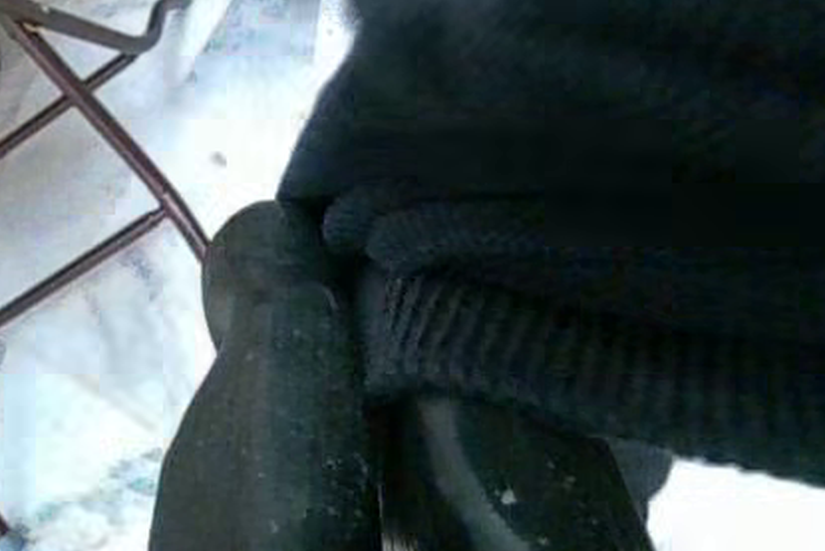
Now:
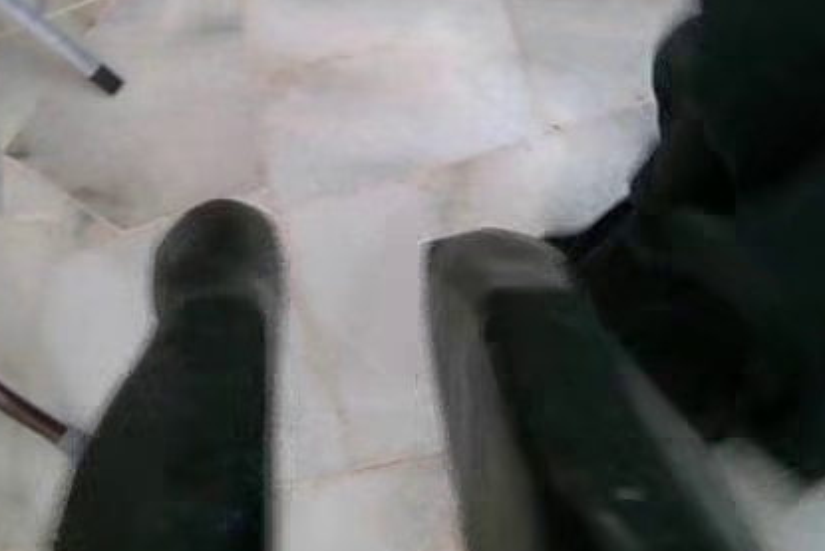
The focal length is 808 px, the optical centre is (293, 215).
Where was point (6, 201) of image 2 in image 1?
hidden
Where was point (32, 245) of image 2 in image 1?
hidden
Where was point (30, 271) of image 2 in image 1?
hidden
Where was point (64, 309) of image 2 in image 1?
hidden
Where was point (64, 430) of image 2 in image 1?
hidden
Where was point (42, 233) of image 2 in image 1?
hidden
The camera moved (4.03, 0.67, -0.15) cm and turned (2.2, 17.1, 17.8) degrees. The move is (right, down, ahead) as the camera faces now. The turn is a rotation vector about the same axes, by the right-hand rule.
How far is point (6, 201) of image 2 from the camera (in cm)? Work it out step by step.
In image 1: hidden, so can't triangulate
Depth by eye ~ 92.5 cm
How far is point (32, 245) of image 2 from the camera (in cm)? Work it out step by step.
In image 1: hidden, so can't triangulate
Depth by eye ~ 89.6 cm
